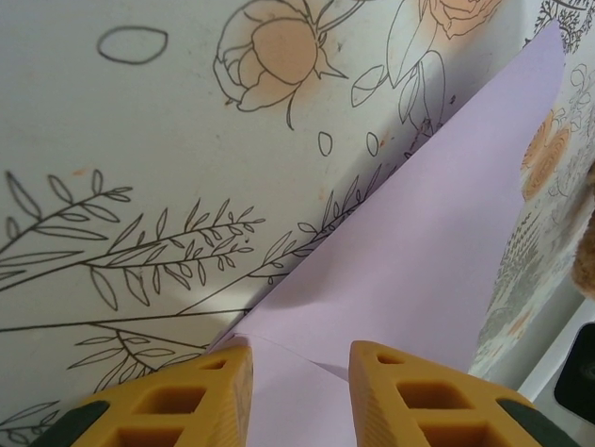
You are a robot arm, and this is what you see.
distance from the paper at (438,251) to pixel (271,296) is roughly 0.07 m
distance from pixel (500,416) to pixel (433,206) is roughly 0.07 m
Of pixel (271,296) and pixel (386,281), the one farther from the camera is pixel (386,281).
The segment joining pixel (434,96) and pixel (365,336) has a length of 0.08 m.
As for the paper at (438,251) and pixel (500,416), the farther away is the paper at (438,251).
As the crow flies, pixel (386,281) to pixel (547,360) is 0.65 m.
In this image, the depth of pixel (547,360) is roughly 0.61 m.
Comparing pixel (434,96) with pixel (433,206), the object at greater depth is pixel (433,206).
